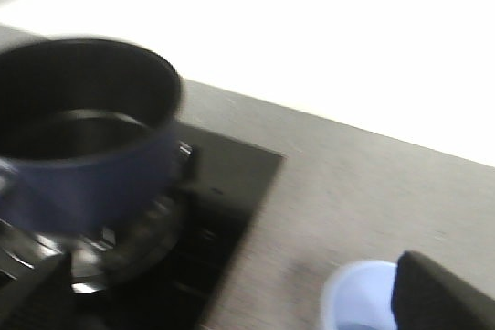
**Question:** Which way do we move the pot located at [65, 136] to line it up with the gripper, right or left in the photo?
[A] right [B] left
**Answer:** A

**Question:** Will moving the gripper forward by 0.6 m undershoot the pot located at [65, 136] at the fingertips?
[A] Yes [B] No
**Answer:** B

